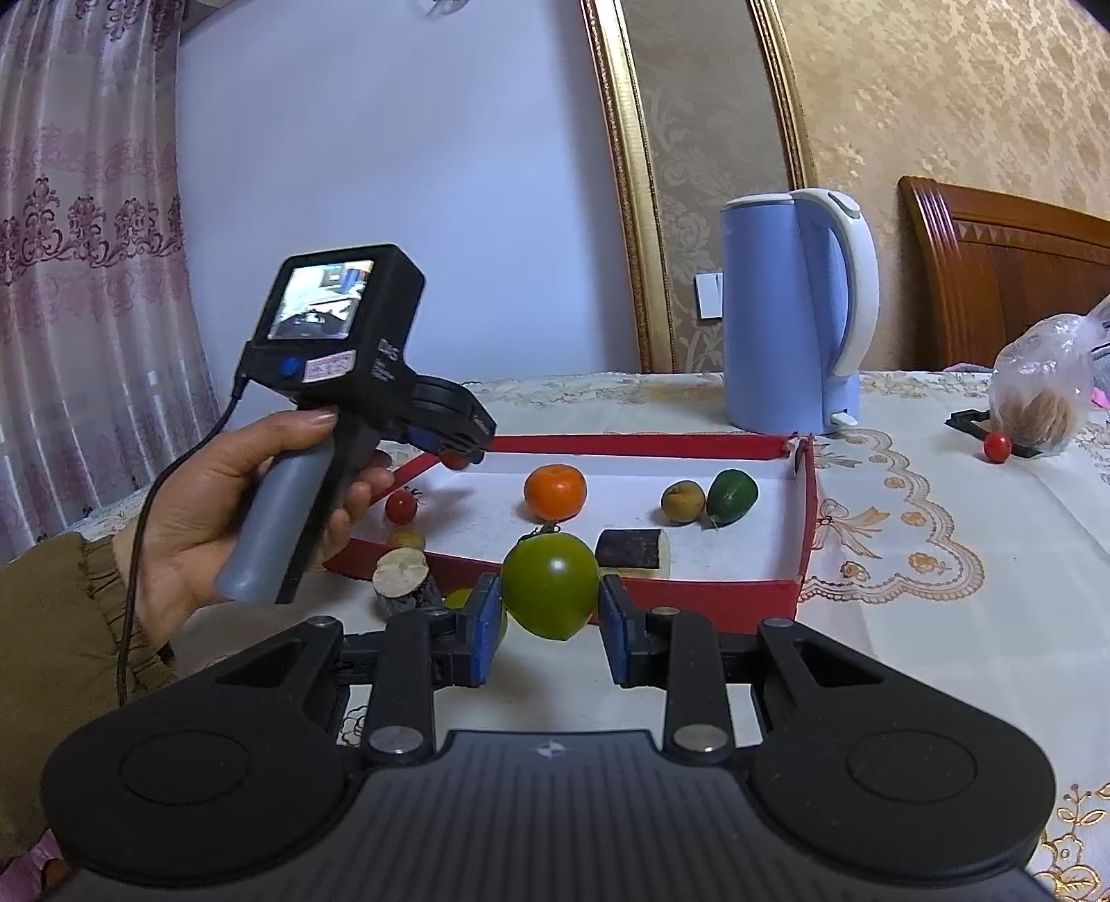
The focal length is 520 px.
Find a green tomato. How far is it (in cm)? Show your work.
Location: (549, 574)
Endpoints: (541, 637), (556, 532)
Size in the image = √((556 − 541)² + (637 − 532)²) = 106 px
Real size ≈ 3.0 cm
Distance from the camera = focal length × real size ÷ size in the image = 520 × 3.0 ÷ 106 = 14.7 cm
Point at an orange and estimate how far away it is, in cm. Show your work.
Location: (556, 486)
Endpoints: (524, 492), (586, 492)
Size in the image = 586 − 524 = 62 px
Real size ≈ 4.4 cm
Distance from the camera = focal length × real size ÷ size in the image = 520 × 4.4 ÷ 62 = 36.9 cm
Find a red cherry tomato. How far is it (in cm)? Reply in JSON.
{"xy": [992, 446], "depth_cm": 32.1}
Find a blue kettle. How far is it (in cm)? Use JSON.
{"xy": [799, 311], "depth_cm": 42.1}
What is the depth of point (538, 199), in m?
1.030
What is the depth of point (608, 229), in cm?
103.0
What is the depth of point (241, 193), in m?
1.100
